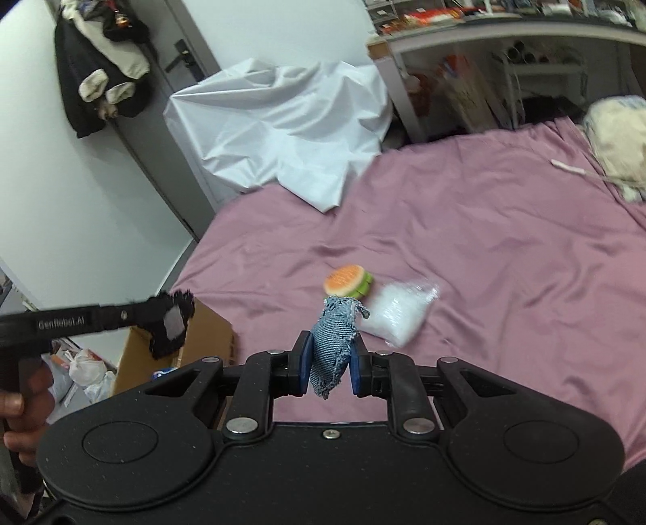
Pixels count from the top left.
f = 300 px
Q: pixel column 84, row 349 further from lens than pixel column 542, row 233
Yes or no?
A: yes
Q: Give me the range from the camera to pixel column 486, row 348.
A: Its depth is about 237 mm.
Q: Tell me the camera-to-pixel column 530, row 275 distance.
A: About 277 mm.
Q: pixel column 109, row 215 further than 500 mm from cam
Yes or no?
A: yes
